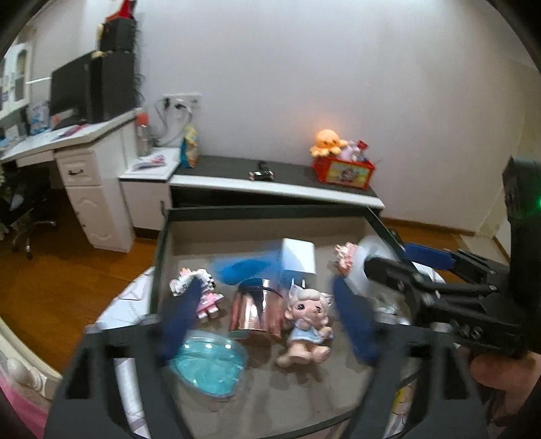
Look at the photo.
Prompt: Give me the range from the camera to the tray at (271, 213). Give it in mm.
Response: 257

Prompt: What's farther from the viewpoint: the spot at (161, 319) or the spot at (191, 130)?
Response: spot at (191, 130)

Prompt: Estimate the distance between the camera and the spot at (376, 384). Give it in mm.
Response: 42

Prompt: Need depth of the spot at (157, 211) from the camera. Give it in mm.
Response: 1038

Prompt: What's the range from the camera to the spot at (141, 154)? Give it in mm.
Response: 1049

